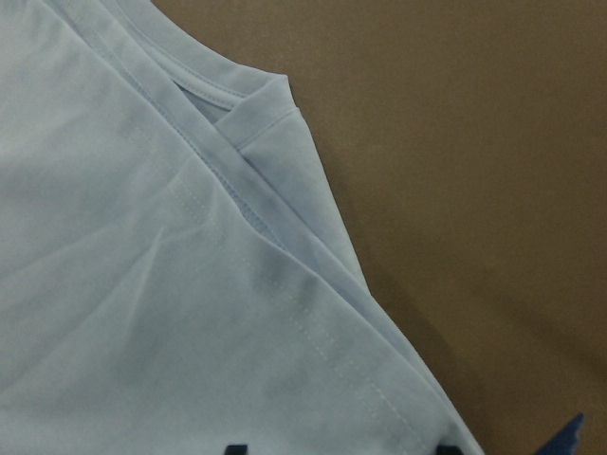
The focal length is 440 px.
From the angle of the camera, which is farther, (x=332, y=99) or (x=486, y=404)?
(x=332, y=99)

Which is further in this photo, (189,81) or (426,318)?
(189,81)

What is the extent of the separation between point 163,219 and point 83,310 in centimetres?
5.2

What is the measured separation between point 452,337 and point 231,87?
0.15 m

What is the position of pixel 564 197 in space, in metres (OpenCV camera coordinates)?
(0.098, -0.011, 0.165)

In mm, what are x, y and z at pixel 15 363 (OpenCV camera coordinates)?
(-126, 60, 191)

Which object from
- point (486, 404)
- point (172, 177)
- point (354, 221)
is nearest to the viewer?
point (486, 404)

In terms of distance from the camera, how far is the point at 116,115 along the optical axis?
21.4 cm

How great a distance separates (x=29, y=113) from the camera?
0.23 m

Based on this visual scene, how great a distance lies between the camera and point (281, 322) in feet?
0.56

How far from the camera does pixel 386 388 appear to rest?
0.16 m

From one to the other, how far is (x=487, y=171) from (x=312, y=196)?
70 millimetres

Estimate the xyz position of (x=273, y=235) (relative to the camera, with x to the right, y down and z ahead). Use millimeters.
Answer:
(-13, 4, 182)

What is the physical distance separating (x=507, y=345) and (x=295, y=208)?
0.10 meters

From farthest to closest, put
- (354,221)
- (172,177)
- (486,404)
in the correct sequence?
(172,177)
(354,221)
(486,404)

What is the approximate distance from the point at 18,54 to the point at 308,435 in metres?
0.25

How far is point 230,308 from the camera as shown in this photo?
0.18 meters

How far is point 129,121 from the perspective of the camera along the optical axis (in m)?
0.21

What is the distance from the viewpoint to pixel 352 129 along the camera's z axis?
190mm

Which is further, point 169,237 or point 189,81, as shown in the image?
point 189,81

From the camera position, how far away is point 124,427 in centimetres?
17.3

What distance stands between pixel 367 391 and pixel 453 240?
65 mm

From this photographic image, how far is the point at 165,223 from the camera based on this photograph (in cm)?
19.3
